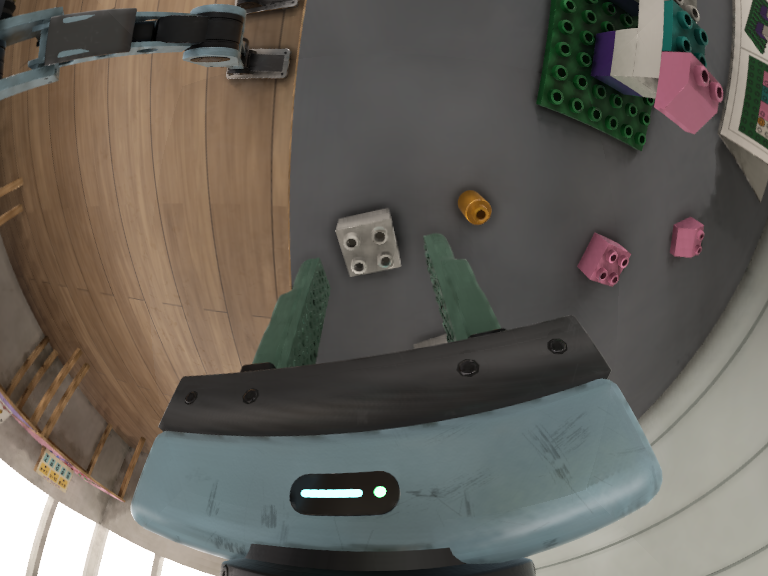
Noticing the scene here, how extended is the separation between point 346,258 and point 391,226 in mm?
33

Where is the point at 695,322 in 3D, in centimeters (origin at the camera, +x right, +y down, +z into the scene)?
(44.5, 4.9, 25.7)

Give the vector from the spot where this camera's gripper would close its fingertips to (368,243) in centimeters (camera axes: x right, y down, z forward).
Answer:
(-0.4, -1.3, 1.7)

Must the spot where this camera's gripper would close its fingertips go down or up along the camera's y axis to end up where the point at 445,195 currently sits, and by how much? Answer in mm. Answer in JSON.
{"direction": "up", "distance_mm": 43}

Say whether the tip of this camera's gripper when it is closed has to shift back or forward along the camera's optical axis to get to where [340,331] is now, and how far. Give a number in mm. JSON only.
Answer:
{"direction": "forward", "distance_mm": 80}

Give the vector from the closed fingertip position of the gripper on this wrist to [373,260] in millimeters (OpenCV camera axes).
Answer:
(-1, -3, 24)

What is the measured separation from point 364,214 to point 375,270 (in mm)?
35

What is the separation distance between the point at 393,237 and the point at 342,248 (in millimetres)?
30

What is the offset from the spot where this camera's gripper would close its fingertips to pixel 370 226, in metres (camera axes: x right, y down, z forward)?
(-0.003, -0.021, 0.011)

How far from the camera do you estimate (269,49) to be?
610 millimetres

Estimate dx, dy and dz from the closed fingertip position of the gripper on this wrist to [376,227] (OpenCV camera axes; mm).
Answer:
(1, -21, 11)

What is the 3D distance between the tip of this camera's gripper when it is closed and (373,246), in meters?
0.021

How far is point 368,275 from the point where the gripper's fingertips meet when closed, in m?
0.052

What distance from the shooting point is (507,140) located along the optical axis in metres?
0.153

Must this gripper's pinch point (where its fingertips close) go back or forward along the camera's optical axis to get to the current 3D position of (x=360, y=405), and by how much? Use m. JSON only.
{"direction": "back", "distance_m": 0.095}

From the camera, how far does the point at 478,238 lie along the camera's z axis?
0.623 ft

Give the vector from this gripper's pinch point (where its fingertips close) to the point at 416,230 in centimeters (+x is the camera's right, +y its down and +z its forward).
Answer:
(2.5, -2.4, 3.4)

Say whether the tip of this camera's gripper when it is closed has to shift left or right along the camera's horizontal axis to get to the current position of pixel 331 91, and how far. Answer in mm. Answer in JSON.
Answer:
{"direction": "left", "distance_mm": 24}

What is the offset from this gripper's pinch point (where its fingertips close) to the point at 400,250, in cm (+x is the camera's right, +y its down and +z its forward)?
(1.6, -1.2, 4.2)

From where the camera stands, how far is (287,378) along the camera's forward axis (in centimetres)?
6.6
